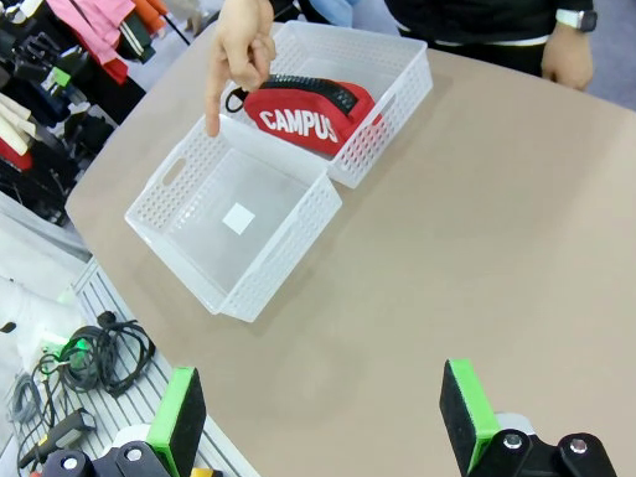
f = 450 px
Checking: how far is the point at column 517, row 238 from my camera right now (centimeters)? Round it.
45 centimeters
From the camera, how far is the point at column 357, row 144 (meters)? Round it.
0.52 meters
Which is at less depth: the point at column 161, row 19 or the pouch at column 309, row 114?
the pouch at column 309, row 114
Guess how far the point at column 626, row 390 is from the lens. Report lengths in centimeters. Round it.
33 centimeters
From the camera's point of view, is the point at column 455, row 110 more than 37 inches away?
no
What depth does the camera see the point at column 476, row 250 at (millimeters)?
461 millimeters
